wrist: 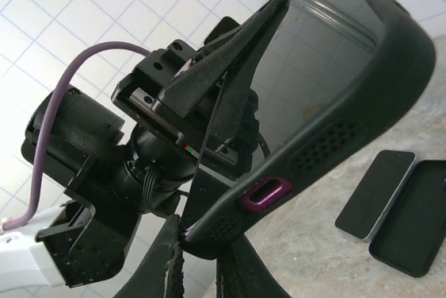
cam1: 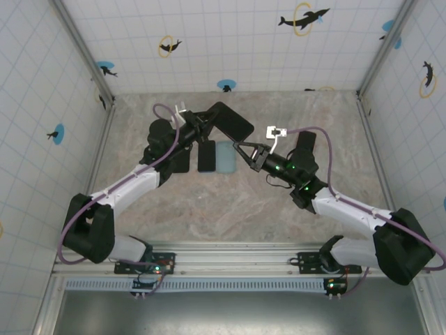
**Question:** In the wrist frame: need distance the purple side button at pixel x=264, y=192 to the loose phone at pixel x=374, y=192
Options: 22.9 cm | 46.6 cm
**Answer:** 46.6 cm

